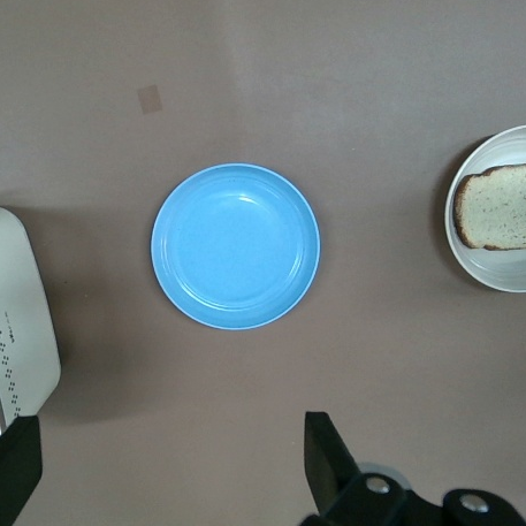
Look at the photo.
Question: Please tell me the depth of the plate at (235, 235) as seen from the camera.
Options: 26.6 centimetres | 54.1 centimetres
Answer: 54.1 centimetres

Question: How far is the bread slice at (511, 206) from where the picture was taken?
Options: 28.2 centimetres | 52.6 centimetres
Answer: 52.6 centimetres

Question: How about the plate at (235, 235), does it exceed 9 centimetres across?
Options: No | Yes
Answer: Yes

